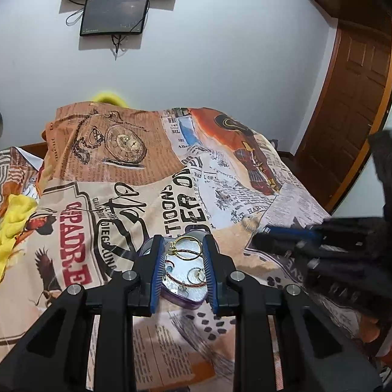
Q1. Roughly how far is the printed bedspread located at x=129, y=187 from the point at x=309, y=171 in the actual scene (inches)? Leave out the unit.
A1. 79.7

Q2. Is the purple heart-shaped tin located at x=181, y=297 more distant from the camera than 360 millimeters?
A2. no

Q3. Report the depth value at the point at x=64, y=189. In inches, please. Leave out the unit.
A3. 13.2

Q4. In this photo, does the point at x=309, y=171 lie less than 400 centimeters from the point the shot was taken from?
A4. yes

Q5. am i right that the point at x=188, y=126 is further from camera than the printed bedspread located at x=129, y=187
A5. yes

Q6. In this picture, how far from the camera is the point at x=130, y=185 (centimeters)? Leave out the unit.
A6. 40.9

